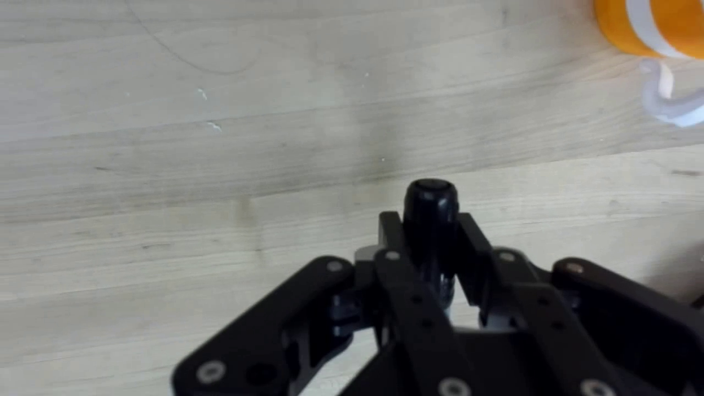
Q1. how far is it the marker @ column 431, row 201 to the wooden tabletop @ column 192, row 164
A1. ~0.128 m

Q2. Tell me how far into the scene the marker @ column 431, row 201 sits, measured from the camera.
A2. ~0.144 m

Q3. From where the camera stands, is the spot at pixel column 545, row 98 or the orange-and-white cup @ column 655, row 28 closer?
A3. the orange-and-white cup @ column 655, row 28

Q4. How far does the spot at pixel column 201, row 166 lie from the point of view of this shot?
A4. ~0.207 m

